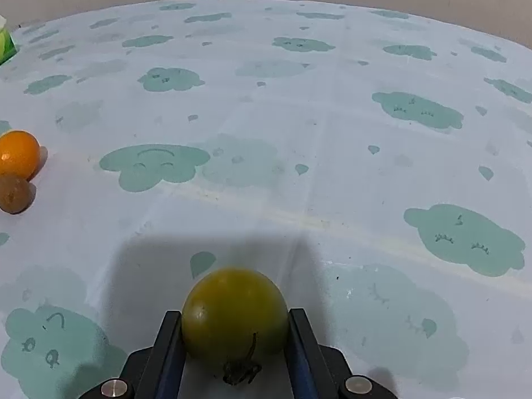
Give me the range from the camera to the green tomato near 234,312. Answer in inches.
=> 3.9 in.
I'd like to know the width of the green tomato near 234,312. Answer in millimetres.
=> Probably around 33 mm.
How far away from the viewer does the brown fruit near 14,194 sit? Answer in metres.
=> Looks like 0.173 m.
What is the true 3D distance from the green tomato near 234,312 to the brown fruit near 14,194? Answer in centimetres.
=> 15.5 cm or so.
